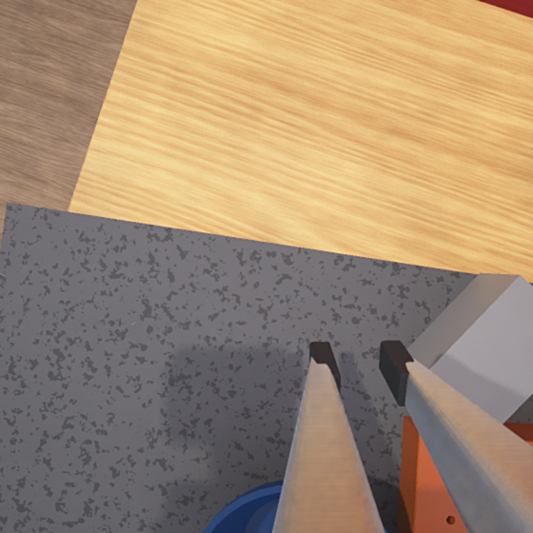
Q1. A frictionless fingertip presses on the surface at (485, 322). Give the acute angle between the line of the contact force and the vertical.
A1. About 0 deg.

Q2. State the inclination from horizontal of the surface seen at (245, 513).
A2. About 40 deg.

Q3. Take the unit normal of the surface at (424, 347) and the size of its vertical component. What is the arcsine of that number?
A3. About 0 deg.

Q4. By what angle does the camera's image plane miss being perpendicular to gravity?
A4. About 1 deg.

